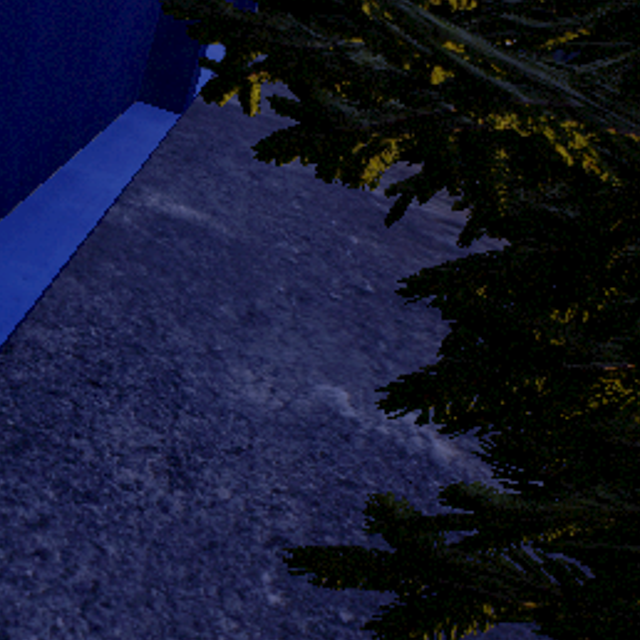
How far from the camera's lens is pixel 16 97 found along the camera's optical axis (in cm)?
413

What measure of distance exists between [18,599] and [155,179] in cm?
456

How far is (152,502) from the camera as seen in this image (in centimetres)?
299

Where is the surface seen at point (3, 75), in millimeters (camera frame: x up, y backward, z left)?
(1249, -3814, 1624)

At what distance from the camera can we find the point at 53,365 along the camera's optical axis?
11.6ft

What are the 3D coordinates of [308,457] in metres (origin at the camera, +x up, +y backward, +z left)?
(-0.63, -3.68, 0.09)

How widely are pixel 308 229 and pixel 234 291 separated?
176cm

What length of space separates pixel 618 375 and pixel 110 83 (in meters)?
5.39

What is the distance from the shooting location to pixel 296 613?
9.16 ft

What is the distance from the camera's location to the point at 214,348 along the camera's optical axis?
4.25m

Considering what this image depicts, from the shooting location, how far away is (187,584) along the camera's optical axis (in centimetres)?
270

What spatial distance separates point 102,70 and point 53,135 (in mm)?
1206

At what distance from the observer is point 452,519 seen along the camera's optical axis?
207 cm

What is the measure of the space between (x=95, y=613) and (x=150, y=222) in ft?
11.7

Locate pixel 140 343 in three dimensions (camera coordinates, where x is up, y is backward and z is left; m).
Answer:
(-0.12, -4.01, 0.95)

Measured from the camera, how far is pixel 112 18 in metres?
5.93

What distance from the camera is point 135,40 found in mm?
7159
